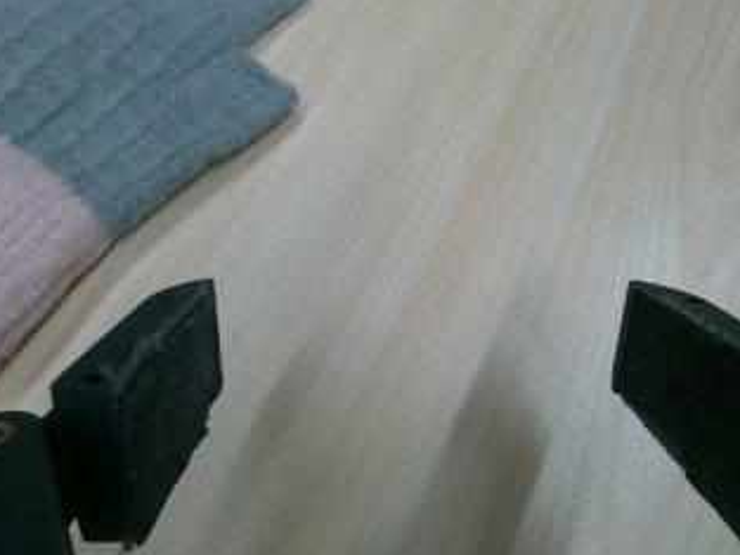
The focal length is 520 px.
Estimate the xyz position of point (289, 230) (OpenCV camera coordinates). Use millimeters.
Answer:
(-22, -13, 139)

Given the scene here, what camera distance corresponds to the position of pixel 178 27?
0.543ft

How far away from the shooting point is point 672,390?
8.2cm

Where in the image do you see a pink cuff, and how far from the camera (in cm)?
(1, 213), 13.9 cm

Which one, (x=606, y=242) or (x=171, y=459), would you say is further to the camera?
(x=606, y=242)

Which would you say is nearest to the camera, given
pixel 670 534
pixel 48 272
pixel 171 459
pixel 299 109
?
pixel 171 459

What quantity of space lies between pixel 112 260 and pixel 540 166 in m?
0.12

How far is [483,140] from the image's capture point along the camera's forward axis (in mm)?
152

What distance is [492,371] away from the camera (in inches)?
4.94

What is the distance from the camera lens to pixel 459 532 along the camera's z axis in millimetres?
112

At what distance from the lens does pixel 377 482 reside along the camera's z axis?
0.12 m

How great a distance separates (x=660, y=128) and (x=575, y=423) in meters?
0.10

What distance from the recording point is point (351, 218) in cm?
14.1

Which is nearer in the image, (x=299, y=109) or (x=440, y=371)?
(x=440, y=371)

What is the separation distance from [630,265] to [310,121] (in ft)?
0.33

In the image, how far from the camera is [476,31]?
16.8cm

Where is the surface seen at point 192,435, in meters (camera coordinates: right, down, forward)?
(-0.028, 0.025, 0.082)

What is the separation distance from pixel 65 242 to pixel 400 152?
9.5 centimetres
